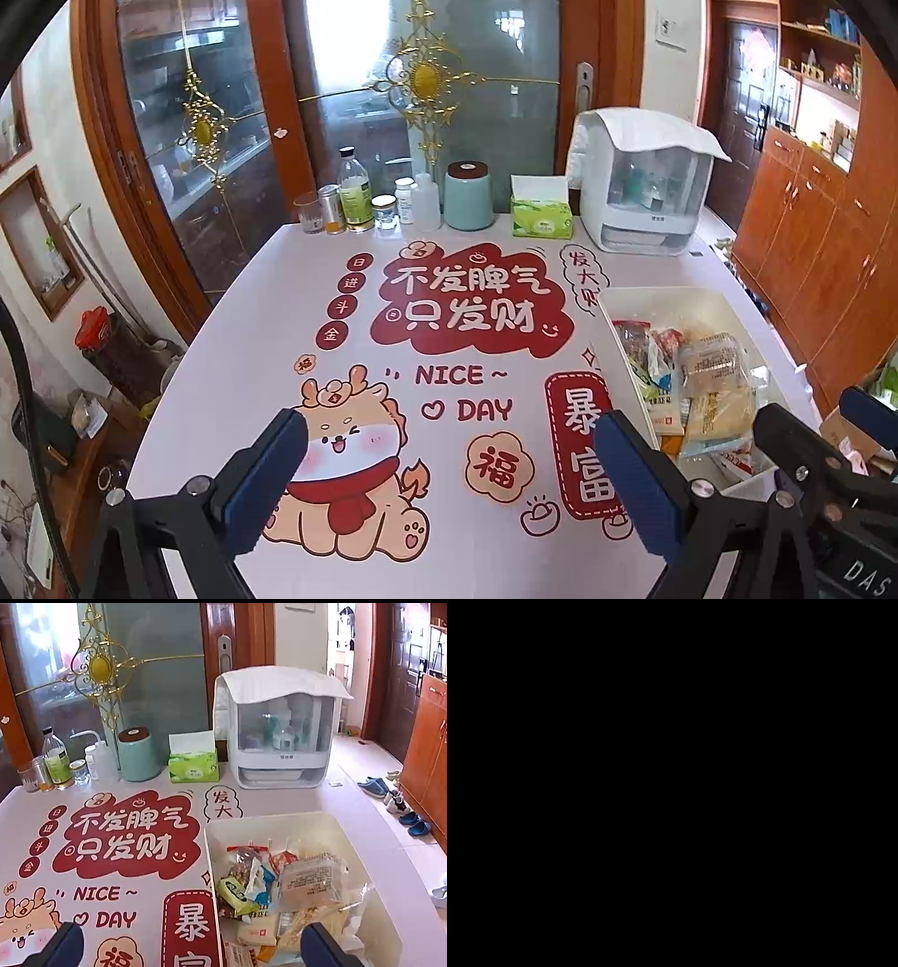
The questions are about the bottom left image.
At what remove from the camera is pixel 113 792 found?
72.7cm

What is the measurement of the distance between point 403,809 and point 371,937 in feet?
6.269

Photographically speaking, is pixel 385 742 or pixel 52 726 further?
pixel 385 742

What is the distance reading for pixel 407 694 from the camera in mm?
2383

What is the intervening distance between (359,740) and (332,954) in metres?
3.386

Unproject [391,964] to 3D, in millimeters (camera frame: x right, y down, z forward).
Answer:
(240, 221, 268)

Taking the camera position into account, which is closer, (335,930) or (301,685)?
(335,930)

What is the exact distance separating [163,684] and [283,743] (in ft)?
1.237

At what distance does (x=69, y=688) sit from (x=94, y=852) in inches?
20.19

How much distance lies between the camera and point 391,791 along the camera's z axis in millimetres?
1984

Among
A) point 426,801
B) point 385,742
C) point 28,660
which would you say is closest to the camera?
point 28,660

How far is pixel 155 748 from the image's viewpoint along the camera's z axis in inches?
30.15

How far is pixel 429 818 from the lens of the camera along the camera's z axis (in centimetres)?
168.3

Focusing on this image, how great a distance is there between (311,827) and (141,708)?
57.8 cm

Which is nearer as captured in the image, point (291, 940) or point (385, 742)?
point (291, 940)

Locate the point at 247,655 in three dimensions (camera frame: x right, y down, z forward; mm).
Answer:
(71, -360, 708)

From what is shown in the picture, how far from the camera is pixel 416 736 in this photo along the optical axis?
1788 millimetres

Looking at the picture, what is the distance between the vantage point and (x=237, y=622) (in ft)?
2.169

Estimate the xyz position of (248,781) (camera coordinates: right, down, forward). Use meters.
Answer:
(0.064, -0.010, 0.710)

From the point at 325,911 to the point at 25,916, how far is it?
0.514m

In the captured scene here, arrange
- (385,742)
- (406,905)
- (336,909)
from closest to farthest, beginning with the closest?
(336,909) < (406,905) < (385,742)

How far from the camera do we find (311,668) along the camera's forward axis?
0.730 metres

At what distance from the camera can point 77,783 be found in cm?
77.3
